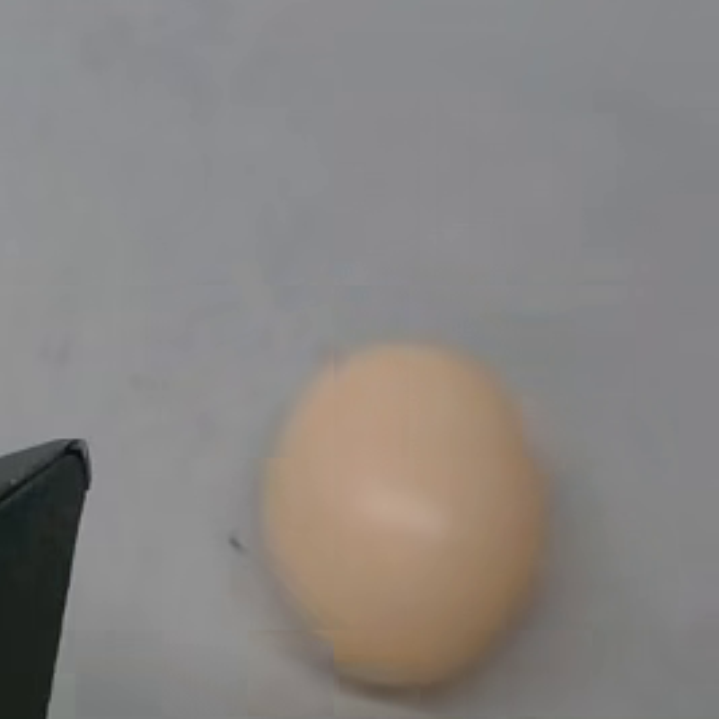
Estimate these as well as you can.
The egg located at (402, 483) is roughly 37 millimetres across.
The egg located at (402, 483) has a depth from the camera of 135 millimetres.
